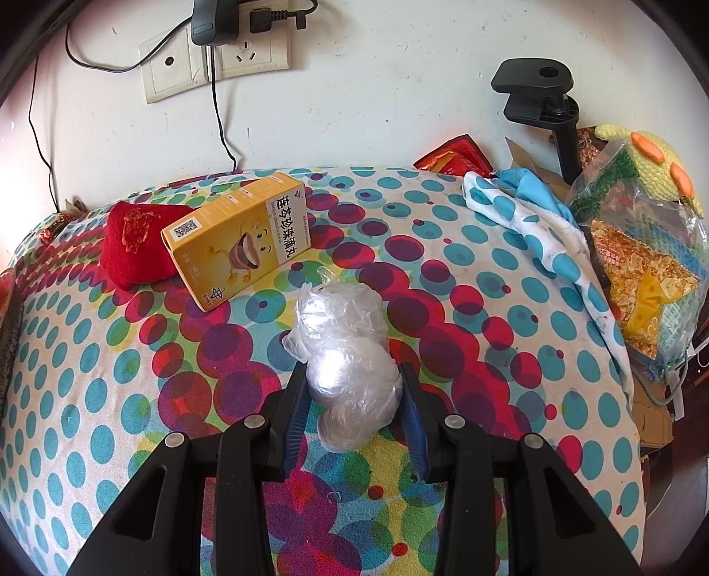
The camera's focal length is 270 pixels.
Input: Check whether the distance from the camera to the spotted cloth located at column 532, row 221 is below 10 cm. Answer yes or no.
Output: no
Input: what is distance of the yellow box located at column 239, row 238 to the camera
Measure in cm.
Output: I'd say 13.8 cm.
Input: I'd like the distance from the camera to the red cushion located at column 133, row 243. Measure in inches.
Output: It's 5.5 in away.
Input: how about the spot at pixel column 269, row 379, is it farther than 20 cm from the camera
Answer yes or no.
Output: no
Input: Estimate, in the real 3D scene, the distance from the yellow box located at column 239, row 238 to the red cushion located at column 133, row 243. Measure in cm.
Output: roughly 8.9 cm
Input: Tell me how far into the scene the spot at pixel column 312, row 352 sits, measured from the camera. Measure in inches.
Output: 4.1 in from the camera.
